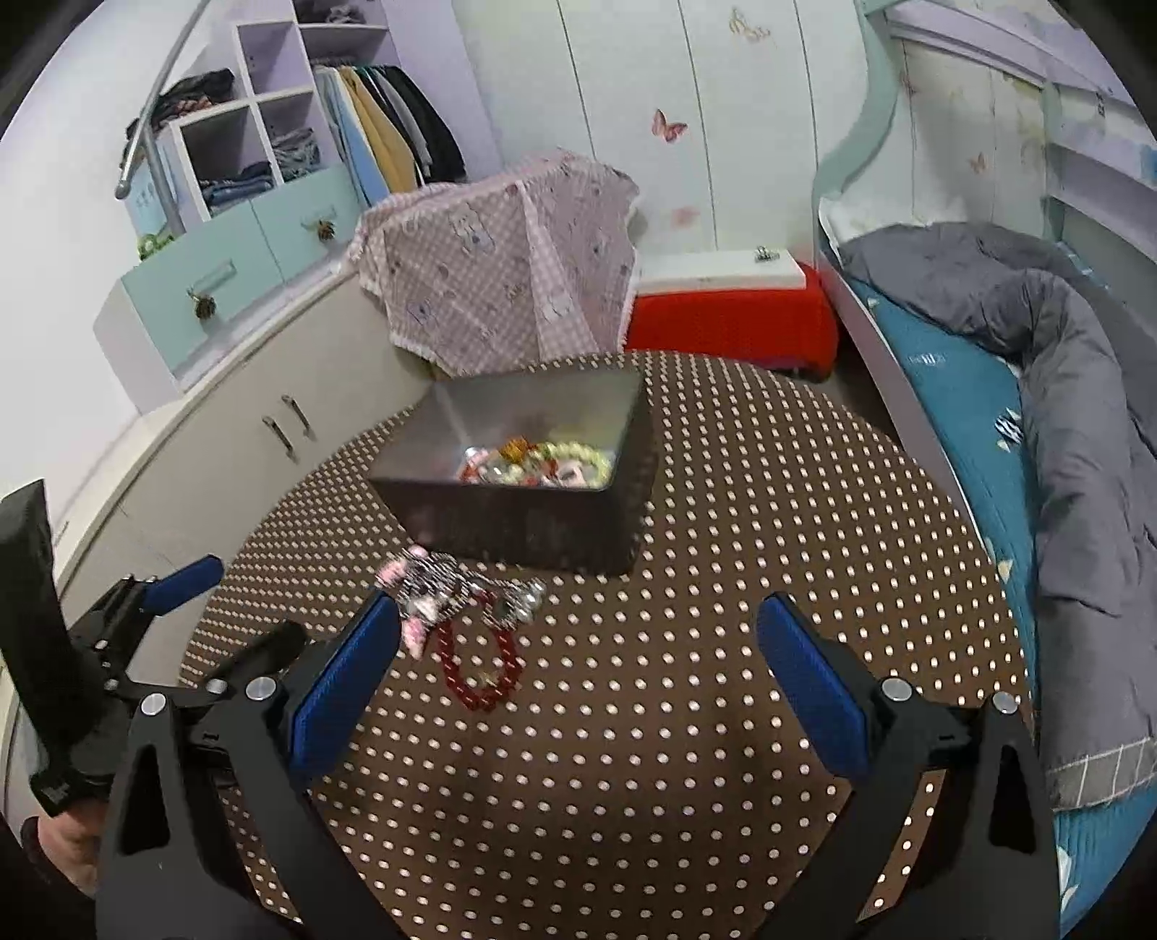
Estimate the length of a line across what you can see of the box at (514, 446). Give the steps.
True span ≈ 11.3 cm
Opposite edges: (502, 561), (523, 372)
Span in the image = √((523 - 502)² + (561 - 372)²) = 190 px
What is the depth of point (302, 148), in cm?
80.2
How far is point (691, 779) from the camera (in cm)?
14.4
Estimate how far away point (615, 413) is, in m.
0.27
